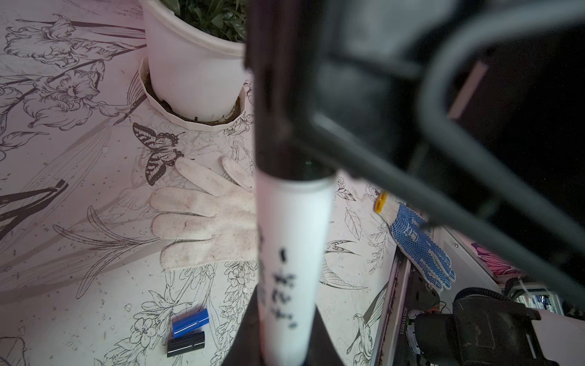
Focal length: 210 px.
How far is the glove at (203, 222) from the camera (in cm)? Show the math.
Physical span: about 12.5 cm
Edge pixels: (199, 165), (207, 263)
Span in pixels = sqrt((207 - 199)^2 + (263 - 165)^2) = 98 px
Depth = focal length * physical span / span in pixels = 210 * 12.5 / 98 = 26.8 cm
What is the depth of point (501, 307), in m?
0.24
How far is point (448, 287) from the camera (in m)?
0.41
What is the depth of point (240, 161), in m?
0.33
